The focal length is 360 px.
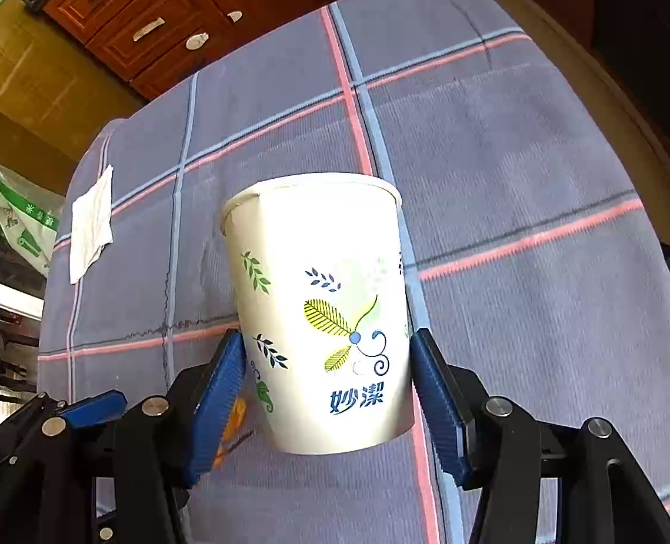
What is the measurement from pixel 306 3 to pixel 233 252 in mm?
1070

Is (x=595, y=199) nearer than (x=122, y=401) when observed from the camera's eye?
Yes

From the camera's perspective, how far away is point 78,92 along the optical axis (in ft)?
2.613

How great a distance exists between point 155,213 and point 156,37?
928 millimetres

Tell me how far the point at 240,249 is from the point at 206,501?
0.186 meters

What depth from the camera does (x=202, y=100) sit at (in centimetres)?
32.4

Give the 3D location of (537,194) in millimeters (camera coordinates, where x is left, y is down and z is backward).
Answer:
(-109, -39, -168)

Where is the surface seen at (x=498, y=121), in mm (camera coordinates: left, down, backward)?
(-100, -89, -189)

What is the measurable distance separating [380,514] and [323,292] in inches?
5.19

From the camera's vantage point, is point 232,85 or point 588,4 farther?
point 588,4

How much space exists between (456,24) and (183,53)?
39.99 inches

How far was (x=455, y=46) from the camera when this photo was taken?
0.720 feet

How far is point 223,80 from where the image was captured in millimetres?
320

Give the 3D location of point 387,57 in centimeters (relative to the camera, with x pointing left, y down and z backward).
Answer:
(-4.1, -16.4, -24.1)

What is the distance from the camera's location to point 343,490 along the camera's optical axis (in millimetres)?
163

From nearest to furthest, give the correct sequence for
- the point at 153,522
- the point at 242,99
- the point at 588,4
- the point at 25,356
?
1. the point at 153,522
2. the point at 242,99
3. the point at 588,4
4. the point at 25,356

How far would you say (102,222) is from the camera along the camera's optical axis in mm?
323

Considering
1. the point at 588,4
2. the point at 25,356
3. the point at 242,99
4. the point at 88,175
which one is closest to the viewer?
the point at 242,99

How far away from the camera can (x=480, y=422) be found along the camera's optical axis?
3.06 inches

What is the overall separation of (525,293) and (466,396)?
9.5cm

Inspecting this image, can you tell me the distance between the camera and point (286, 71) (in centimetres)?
28.3

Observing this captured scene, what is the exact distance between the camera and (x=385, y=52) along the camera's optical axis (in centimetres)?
24.4

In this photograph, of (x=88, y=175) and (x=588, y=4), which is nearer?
(x=88, y=175)
